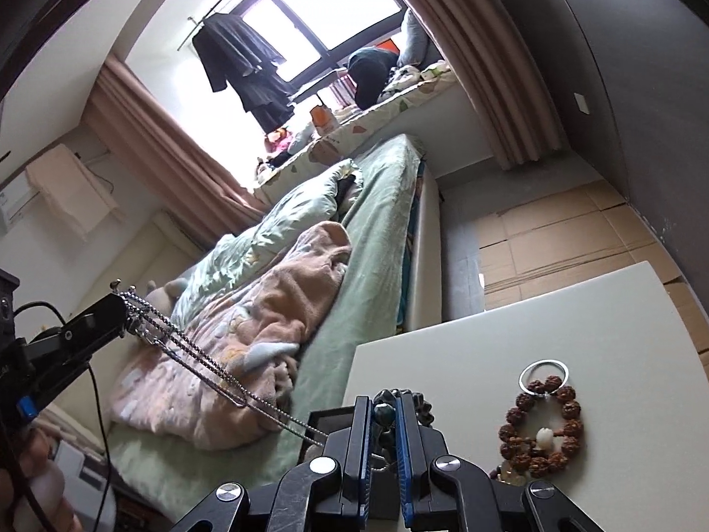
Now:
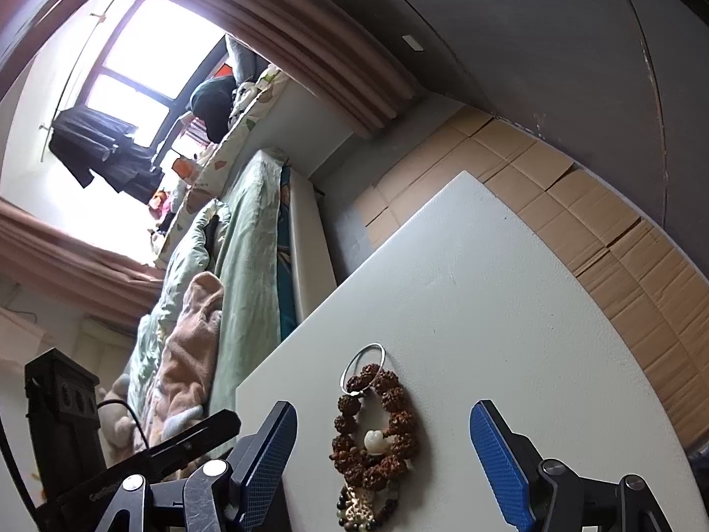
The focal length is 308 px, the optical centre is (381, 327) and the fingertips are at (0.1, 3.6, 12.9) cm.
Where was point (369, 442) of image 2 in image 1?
[543, 437]
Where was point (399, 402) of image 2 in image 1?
[577, 412]
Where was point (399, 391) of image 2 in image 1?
[578, 404]
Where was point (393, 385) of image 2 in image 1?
[573, 398]
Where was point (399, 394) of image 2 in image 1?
[578, 406]
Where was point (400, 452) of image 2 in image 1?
[568, 451]
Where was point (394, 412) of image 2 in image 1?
[572, 419]
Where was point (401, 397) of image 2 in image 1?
[578, 409]
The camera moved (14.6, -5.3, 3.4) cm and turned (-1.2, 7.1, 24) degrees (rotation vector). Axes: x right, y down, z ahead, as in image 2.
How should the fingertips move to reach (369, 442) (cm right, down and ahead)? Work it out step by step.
In image 1: (543, 437)
Lens distortion: too large to triangulate
Estimated depth ≈ 21.4 cm
Right of the camera ≈ -0.8 cm
Down from the camera ≈ 8.4 cm
Offset = (right, down, depth) − fingertips = (-0.8, 8.4, 21.4) − (0.1, 3.6, 12.9) = (-0.9, 4.8, 8.5) cm
Between the fingers? no
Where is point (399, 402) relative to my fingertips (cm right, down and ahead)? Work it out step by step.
In image 1: (577, 412)
Lens distortion: too large to triangulate
Estimated depth ≈ 21.1 cm
Right of the camera ≈ 1.3 cm
Down from the camera ≈ 5.3 cm
Offset = (right, down, depth) − fingertips = (1.3, 5.3, 21.1) − (0.1, 3.6, 12.9) = (1.2, 1.7, 8.2) cm
Between the fingers? no
